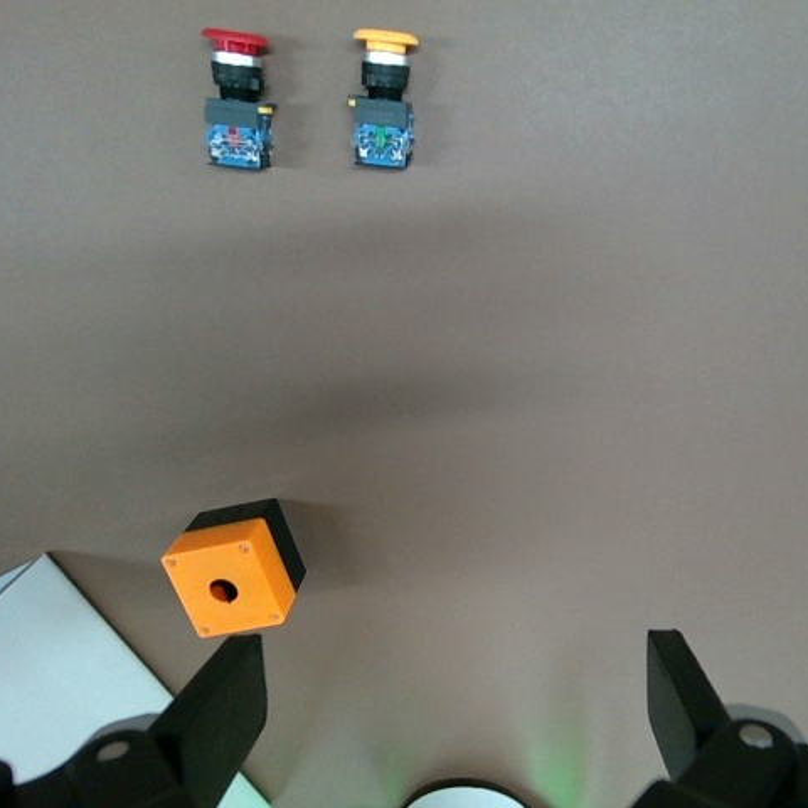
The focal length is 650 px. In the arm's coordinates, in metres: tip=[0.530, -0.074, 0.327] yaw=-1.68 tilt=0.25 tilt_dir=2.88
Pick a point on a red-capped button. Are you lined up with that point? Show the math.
Red-capped button: pixel (234, 101)
Going straight down, the gripper lands at: (496, 323)
Error right in the image ≈ -0.159 m
Error up in the image ≈ 0.150 m
Image right, in the arm's axes = (cos(yaw), sin(yaw)) = (cos(-1.68), sin(-1.68)) = (-0.109, -0.994)
Image up, in the arm's axes = (-sin(yaw), cos(yaw)) = (0.994, -0.109)
Move = error right · image right + error up · image up = -0.159 · (-0.109, -0.994) + 0.150 · (0.994, -0.109) = (0.166, 0.142) m
New position = tip + move = (0.530, -0.074) + (0.166, 0.142) = (0.696, 0.068) m
Distance to move = √(0.166² + 0.142²) = 0.218 m
Lined up (within 0.02 m)? 0.218 ≥ 0.02, so no
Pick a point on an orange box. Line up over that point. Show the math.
Orange box: pixel (231, 563)
Going straight down, the gripper lands at: (496, 323)
Error right in the image ≈ -0.199 m
Error up in the image ≈ -0.166 m
Image right, in the arm's axes = (cos(yaw), sin(yaw)) = (cos(-1.68), sin(-1.68)) = (-0.109, -0.994)
Image up, in the arm's axes = (-sin(yaw), cos(yaw)) = (0.994, -0.109)
Move = error right · image right + error up · image up = -0.199 · (-0.109, -0.994) + (-0.166) · (0.994, -0.109) = (-0.143, 0.216) m
New position = tip + move = (0.530, -0.074) + (-0.143, 0.216) = (0.387, 0.142) m
Distance to move = √((-0.143)² + 0.216²) = 0.259 m
Lined up already (within 0.02 m)? 0.259 ≥ 0.02, so no
